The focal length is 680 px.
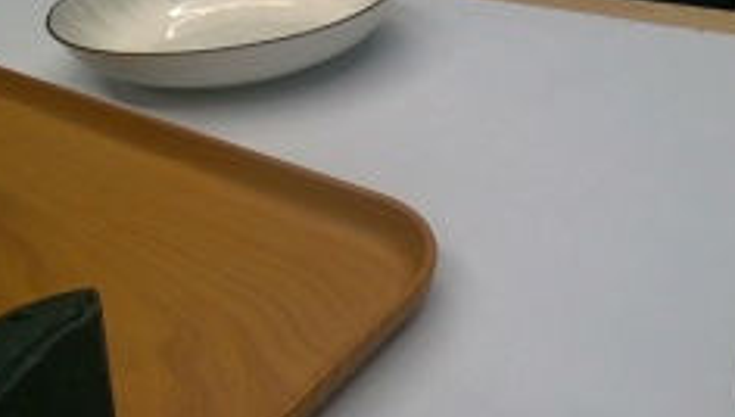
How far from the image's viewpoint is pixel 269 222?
8.90 inches

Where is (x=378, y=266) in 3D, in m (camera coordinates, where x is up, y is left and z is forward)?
(-0.018, -0.003, 0.202)

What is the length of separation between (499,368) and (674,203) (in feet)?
0.323

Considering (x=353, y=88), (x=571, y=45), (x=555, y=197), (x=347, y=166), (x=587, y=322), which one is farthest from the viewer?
(x=571, y=45)

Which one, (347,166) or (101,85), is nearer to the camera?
(347,166)

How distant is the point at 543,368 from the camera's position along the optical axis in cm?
16.8

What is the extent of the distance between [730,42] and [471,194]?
0.192m

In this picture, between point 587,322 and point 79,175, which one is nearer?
point 587,322

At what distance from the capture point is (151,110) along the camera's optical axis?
1.016ft

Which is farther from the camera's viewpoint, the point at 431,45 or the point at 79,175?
the point at 431,45

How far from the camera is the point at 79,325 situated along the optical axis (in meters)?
0.080

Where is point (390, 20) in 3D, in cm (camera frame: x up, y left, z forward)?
(10.6, -1.3, 39.4)

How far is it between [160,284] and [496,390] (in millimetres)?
104

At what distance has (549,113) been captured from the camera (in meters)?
0.286

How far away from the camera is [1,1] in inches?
18.27

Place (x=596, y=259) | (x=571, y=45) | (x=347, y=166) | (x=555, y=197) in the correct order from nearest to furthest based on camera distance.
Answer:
(x=596, y=259) < (x=555, y=197) < (x=347, y=166) < (x=571, y=45)

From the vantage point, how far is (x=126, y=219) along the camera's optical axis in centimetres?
23.4

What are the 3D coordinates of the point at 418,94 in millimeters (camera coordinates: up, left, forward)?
(50, -23, 308)

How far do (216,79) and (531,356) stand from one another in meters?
0.188

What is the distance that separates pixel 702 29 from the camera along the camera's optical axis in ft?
1.180

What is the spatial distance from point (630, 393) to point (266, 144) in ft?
0.562

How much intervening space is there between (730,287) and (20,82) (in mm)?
309

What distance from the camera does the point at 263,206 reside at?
0.235m
